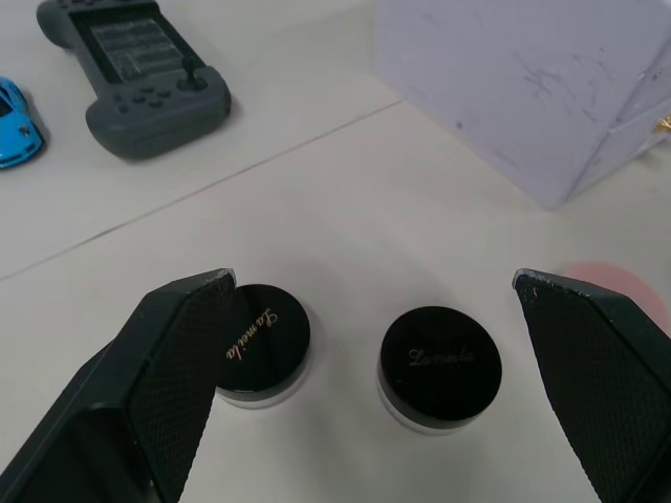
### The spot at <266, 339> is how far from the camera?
Around 0.175 m.

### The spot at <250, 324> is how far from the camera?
Around 0.179 m.

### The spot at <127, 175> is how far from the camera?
Around 0.264 m.

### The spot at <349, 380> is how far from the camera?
Around 0.178 m.

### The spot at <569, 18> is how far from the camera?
Around 0.193 m.

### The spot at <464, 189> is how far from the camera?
Around 0.257 m.

